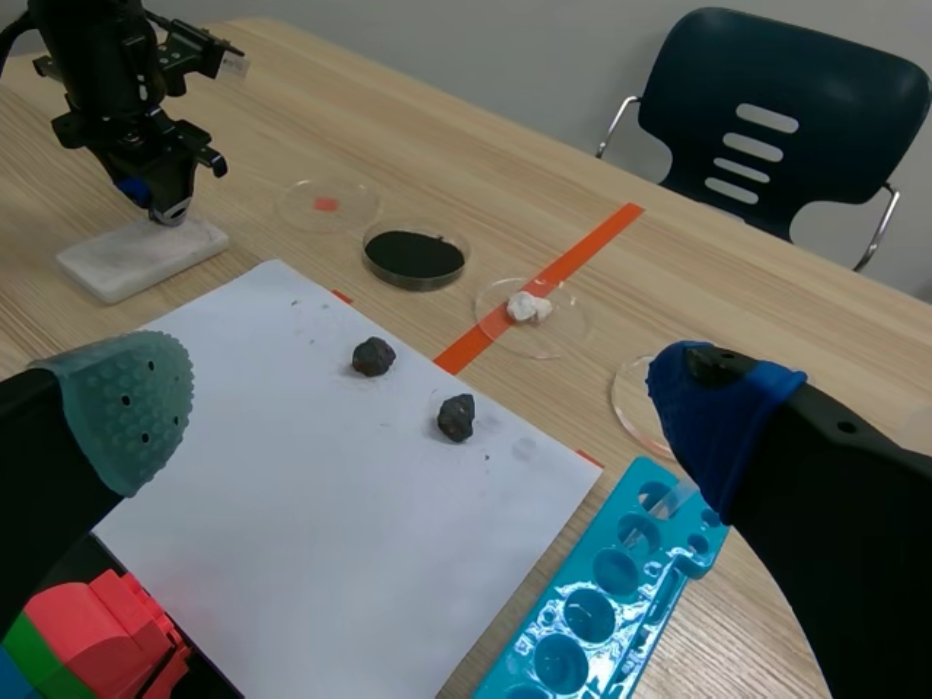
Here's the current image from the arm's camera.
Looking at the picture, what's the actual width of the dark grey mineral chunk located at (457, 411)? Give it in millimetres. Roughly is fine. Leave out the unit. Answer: 23
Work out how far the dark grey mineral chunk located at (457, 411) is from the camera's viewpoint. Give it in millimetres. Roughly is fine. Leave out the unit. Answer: 351
